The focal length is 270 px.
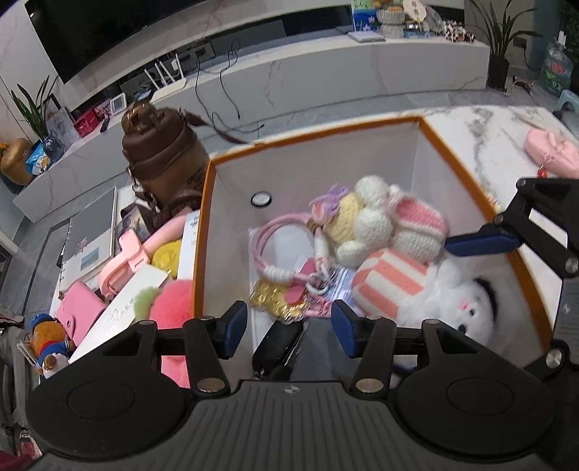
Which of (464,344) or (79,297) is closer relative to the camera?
(464,344)

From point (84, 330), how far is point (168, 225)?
18.4 cm

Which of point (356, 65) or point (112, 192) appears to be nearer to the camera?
point (112, 192)

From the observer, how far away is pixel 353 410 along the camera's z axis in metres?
0.050

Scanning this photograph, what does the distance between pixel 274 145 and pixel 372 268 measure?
142 mm

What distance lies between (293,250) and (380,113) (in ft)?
3.620

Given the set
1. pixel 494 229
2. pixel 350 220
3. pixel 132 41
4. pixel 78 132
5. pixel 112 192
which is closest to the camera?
pixel 494 229

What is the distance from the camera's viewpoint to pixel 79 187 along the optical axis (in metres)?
1.335

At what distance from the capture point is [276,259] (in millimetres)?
298

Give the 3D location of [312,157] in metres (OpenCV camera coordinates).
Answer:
(0.021, -0.082, 0.252)

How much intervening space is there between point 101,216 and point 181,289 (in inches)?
13.26

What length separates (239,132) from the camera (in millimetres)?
1255

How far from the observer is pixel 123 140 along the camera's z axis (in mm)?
286

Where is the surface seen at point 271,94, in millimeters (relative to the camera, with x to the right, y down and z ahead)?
(-91, -708, 1157)

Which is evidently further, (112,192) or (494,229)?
(112,192)

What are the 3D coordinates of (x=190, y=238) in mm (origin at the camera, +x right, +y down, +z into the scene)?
(-117, -5, 304)

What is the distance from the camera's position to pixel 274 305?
0.248 m

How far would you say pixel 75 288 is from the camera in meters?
0.303

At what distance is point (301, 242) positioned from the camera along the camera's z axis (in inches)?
11.90

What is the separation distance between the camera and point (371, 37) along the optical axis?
1002 millimetres

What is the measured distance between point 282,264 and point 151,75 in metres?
1.423

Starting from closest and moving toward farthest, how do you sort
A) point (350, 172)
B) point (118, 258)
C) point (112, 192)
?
point (350, 172) → point (118, 258) → point (112, 192)

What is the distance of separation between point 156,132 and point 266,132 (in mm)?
1002
